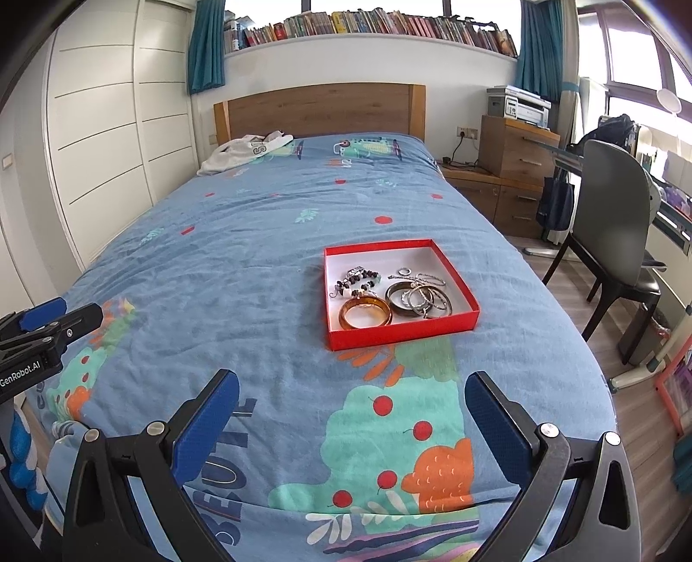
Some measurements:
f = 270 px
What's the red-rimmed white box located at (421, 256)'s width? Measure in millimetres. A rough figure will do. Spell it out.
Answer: two hundred nineteen millimetres
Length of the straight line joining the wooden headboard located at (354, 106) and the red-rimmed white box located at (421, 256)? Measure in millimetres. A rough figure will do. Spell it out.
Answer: one thousand six hundred ten millimetres
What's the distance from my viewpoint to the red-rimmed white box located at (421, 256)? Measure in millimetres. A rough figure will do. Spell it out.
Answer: four hundred ninety-four millimetres
